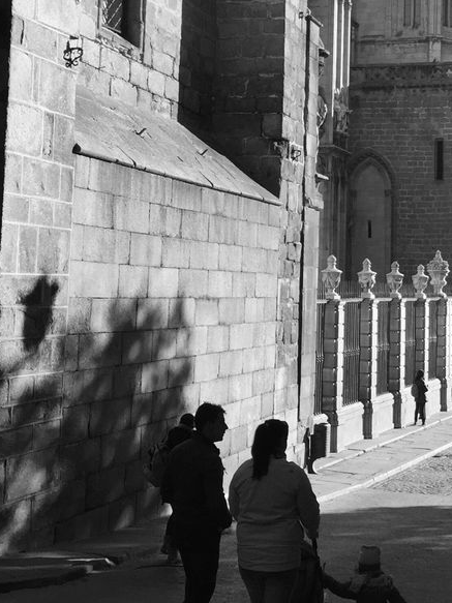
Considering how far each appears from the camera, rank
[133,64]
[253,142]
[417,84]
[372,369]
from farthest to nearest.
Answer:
1. [417,84]
2. [372,369]
3. [253,142]
4. [133,64]

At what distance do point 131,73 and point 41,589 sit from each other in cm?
620

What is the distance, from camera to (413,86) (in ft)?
128

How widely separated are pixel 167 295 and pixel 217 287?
4.84 feet

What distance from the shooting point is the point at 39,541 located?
904 cm

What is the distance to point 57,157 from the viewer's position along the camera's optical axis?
9.01 metres

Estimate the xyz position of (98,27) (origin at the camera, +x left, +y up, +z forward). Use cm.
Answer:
(132, 282, 1167)

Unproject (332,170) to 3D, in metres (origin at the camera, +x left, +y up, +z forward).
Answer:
(-3.58, 4.41, 38.14)

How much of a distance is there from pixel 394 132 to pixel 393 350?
1640 centimetres

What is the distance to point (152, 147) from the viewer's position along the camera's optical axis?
1156 cm

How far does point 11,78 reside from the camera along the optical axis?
838 cm

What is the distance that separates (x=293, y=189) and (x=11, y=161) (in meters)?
7.00

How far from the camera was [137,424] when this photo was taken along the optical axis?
1081 cm

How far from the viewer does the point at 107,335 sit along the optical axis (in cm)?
1012

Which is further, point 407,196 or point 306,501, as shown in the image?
point 407,196

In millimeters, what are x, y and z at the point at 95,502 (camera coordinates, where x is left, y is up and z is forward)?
(1085, -1673, 10022)

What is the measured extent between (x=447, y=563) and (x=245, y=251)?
15.9 feet

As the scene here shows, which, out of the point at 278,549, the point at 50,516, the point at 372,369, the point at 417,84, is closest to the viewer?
the point at 278,549

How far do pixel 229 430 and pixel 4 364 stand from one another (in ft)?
17.1

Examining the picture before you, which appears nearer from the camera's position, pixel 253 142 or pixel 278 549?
pixel 278 549

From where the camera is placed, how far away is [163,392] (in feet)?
37.4

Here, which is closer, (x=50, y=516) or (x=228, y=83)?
(x=50, y=516)

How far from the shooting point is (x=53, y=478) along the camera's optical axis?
9242mm
